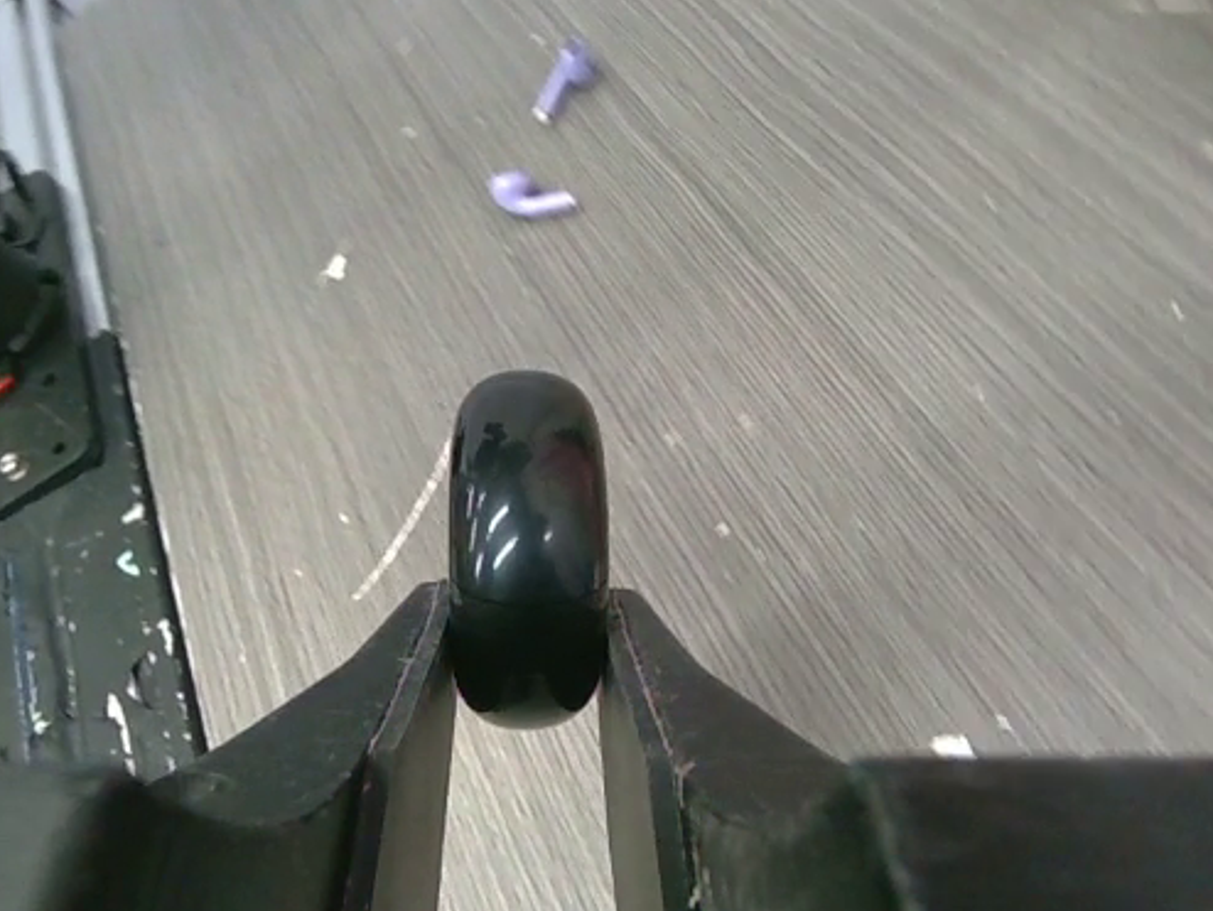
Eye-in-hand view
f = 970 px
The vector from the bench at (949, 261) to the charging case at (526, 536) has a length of 8 inches.
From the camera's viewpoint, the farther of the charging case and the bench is the bench.
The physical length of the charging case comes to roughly 2 inches.
